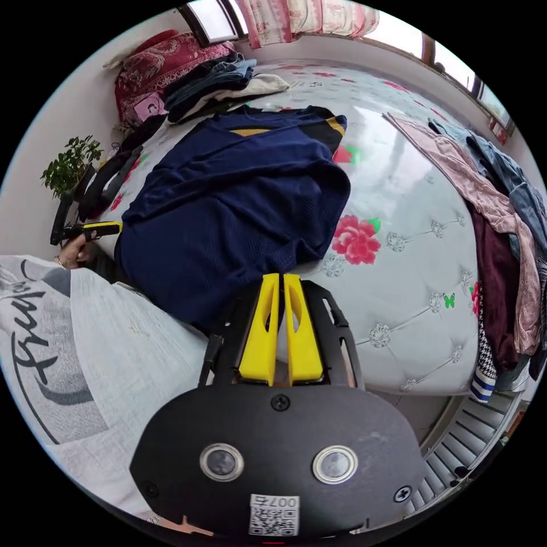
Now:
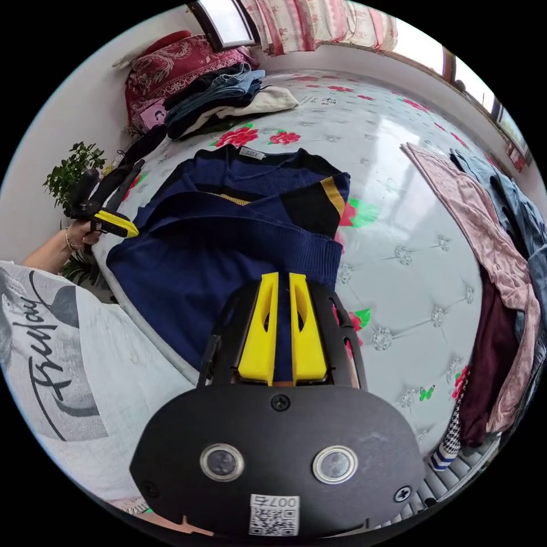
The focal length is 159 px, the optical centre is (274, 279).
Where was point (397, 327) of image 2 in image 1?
[407, 233]
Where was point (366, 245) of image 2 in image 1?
[365, 175]
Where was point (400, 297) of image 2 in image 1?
[402, 210]
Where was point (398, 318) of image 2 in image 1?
[405, 226]
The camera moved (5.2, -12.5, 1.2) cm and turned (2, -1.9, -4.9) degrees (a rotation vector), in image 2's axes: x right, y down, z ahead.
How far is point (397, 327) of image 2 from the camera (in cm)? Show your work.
Match in image 1: (407, 233)
Lens distortion: too large to triangulate
Depth by eye ≈ 19.6 cm
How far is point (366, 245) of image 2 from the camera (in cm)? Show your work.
Match in image 1: (365, 175)
Lens distortion: too large to triangulate
Depth by eye ≈ 23.5 cm
